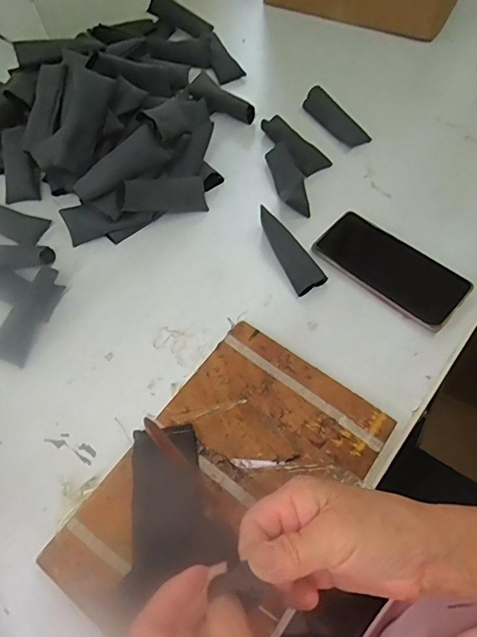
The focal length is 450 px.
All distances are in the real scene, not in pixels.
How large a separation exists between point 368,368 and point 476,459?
2.857 ft

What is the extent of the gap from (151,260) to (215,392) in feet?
0.60

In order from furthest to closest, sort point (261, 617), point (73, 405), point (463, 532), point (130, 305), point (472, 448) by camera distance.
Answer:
1. point (472, 448)
2. point (130, 305)
3. point (73, 405)
4. point (261, 617)
5. point (463, 532)

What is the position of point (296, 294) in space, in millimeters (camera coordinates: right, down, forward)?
(62, -26, 484)

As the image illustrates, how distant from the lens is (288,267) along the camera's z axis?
490 millimetres

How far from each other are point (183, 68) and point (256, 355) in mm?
461

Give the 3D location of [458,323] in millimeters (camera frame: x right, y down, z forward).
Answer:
(225, 5, 461)

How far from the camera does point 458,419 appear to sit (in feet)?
3.81

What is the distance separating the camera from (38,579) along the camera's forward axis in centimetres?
36.4

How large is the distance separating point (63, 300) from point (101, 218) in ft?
0.34

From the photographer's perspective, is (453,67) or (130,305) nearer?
(130,305)

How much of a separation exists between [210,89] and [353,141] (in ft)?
0.68

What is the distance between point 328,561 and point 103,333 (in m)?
0.32

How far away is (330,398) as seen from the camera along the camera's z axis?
0.42 metres

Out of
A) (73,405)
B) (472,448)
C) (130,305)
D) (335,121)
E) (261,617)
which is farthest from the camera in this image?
(472,448)

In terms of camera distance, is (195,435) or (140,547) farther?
(195,435)

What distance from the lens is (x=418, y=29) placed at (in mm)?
690

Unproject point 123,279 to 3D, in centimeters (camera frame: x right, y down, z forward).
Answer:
(-12.8, -4.3, 50.2)

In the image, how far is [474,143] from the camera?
0.59 m

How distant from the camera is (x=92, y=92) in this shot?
0.48 meters

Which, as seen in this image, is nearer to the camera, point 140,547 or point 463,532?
point 463,532

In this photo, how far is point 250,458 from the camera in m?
0.39

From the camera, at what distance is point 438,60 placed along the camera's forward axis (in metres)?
0.68
